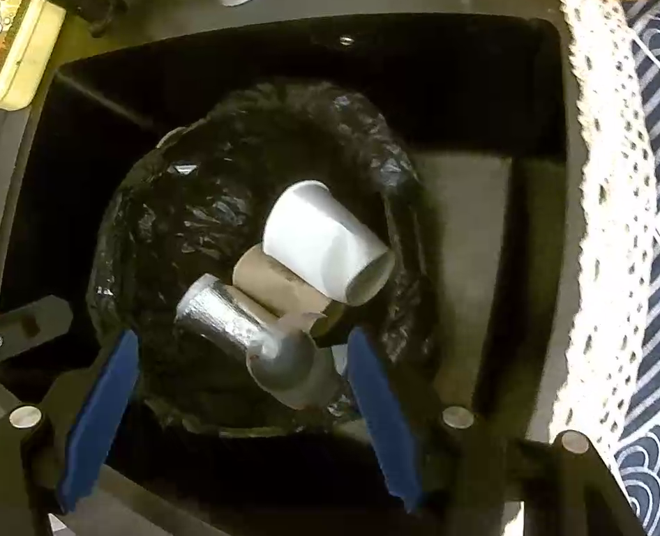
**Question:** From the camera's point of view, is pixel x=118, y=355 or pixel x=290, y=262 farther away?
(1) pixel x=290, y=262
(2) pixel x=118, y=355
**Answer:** (1)

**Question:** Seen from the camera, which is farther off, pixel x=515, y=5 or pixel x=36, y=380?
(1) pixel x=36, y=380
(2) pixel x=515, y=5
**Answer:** (1)

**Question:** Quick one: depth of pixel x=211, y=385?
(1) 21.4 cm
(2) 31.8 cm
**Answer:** (2)

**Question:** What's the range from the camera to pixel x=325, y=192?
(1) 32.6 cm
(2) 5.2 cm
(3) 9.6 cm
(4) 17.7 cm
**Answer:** (1)

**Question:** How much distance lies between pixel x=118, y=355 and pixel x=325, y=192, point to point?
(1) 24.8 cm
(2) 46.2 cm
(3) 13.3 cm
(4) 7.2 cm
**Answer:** (1)

